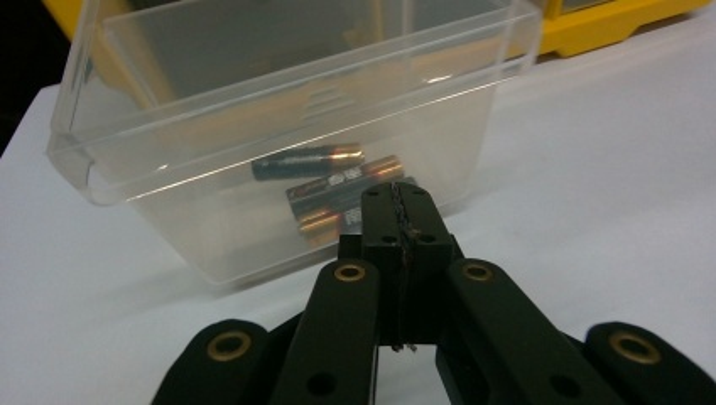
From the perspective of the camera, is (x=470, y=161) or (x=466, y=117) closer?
(x=466, y=117)

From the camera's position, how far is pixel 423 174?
13.6cm

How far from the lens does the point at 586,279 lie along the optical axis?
145 millimetres

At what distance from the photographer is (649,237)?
0.154 metres

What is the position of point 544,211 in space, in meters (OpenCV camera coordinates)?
(0.086, 0.004, 0.169)

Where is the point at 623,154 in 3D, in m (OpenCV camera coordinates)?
(0.137, -0.025, 0.188)

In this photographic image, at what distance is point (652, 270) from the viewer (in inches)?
5.67

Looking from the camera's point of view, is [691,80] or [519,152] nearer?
[519,152]

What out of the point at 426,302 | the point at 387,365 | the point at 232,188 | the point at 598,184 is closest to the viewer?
the point at 426,302

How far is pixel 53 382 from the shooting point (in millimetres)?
141

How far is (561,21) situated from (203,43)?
22.3 centimetres

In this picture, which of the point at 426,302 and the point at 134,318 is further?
the point at 134,318

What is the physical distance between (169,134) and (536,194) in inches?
6.26

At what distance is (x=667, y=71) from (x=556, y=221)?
0.512 feet

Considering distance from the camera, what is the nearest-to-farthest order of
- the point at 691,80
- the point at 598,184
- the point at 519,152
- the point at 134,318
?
the point at 134,318 < the point at 598,184 < the point at 519,152 < the point at 691,80

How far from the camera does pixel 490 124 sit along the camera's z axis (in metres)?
0.216

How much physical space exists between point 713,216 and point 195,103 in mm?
207

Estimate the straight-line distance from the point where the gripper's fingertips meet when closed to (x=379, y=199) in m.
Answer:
0.019

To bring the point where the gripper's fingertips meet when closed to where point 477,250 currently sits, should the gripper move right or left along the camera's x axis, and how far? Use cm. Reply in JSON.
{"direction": "right", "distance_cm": 4.2}

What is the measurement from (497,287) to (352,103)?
5.6 cm

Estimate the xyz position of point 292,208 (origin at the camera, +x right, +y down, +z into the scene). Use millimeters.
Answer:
(-22, 2, 123)

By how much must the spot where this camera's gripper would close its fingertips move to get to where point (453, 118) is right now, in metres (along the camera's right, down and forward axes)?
(0.022, -0.035, 0.007)

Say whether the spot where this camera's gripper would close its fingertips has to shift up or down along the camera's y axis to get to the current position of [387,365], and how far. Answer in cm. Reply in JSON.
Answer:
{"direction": "down", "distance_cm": 5.1}

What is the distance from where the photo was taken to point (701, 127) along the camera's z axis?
0.194 m

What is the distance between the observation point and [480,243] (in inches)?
6.35

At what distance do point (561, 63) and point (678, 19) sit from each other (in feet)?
0.354

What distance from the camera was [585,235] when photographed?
15.8 centimetres
